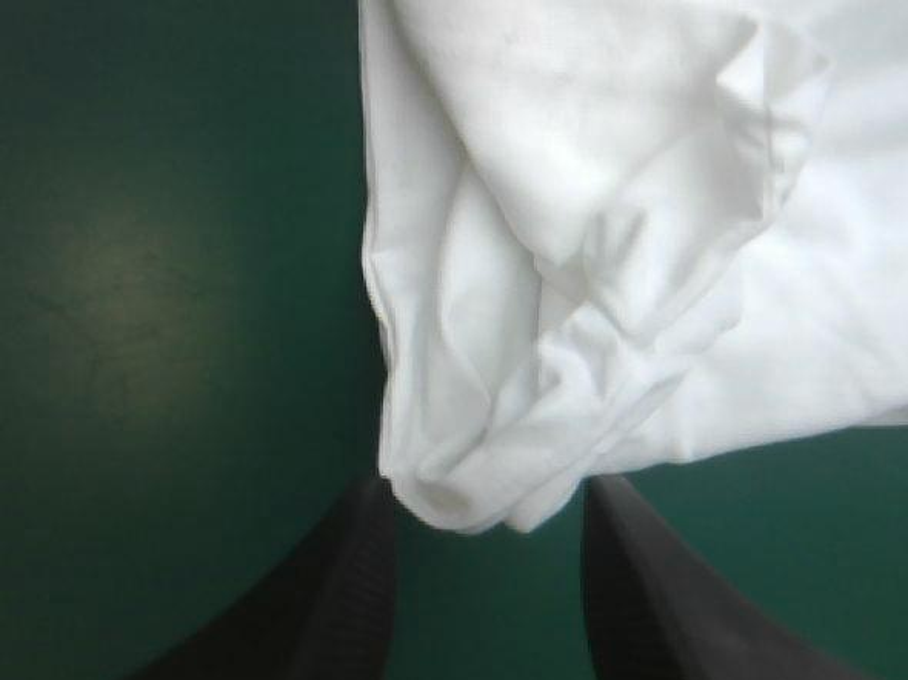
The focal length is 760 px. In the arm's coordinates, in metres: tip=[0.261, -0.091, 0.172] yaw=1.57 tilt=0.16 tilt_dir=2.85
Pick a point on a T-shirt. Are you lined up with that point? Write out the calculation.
T-shirt: at (616, 245)
Going straight down, the gripper lands at: (474, 376)
Offset right in the image: about 0.030 m
Offset up in the image: about 0.039 m
Image right, in the arm's axes = (cos(yaw), sin(yaw)) = (cos(1.57), sin(1.57)) = (0.001, 1.000)
Image up, in the arm's axes = (-sin(yaw), cos(yaw)) = (-1.000, 0.001)
Move = offset right * image right + offset up * image up = 0.030 * (0.001, 1.000) + 0.039 * (-1.000, 0.001) = (-0.039, 0.030) m
New position = tip + move = (0.261, -0.091) + (-0.039, 0.030) = (0.222, -0.061) m
Length of the move = sqrt((-0.039)^2 + 0.030^2) = 0.049 m
Lined up (within 0.02 m)? 0.049 >= 0.02, so no
